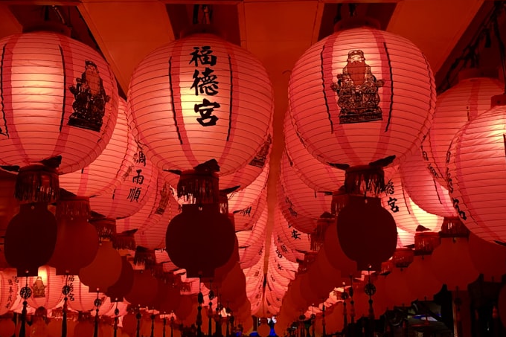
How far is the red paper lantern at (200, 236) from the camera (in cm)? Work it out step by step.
Edges: (195, 204), (195, 276)
Actual span ≈ 28.8 cm
Apparent span = 276 - 204 = 72 px
Focal length ≈ 590 px
Depth = focal length * actual span / apparent span = 590 * 28.8 / 72 = 236.0 cm
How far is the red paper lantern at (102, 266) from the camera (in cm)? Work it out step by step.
Edges: (111, 242), (82, 282)
Actual span ≈ 29.8 cm
Apparent span = sqrt((111 - 82)^2 + (282 - 242)^2) = 49 px
Depth = focal length * actual span / apparent span = 590 * 29.8 / 49 = 358.8 cm
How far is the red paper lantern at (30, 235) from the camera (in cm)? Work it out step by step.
Edges: (30, 203), (30, 276)
Actual span ≈ 29.5 cm
Apparent span = 276 - 203 = 73 px
Depth = focal length * actual span / apparent span = 590 * 29.5 / 73 = 238.4 cm
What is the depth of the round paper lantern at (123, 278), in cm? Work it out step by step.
Edges: (130, 262), (112, 301)
Actual span ≈ 28.1 cm
Apparent span = sqrt((130 - 112)^2 + (301 - 262)^2) = 43 px
Depth = focal length * actual span / apparent span = 590 * 28.1 / 43 = 385.6 cm
